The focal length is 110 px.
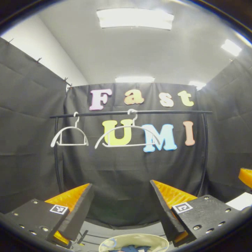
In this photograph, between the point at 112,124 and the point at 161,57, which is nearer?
the point at 112,124

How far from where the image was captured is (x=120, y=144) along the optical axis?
1056 millimetres

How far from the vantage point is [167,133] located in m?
1.04

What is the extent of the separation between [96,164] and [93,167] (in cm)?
4.8

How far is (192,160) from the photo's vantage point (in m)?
0.90

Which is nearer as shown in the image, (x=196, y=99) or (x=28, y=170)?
(x=28, y=170)

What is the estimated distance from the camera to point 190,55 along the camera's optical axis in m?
1.56

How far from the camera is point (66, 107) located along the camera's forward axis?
1.23 metres

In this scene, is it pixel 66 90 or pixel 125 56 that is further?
pixel 125 56

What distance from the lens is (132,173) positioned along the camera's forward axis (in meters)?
0.92

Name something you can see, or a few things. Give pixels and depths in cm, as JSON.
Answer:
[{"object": "rail", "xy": [131, 112], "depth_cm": 55.2}]

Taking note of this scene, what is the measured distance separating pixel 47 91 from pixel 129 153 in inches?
46.05

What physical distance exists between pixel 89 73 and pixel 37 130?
96.55 inches

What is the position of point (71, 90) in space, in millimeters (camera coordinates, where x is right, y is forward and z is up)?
(-756, 1369, 576)

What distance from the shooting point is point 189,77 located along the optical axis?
7.770 ft

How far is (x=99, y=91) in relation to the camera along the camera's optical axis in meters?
1.34

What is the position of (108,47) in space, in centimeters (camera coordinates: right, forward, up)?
(-29.9, 172.7, 181.3)

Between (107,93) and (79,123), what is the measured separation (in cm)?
53.9
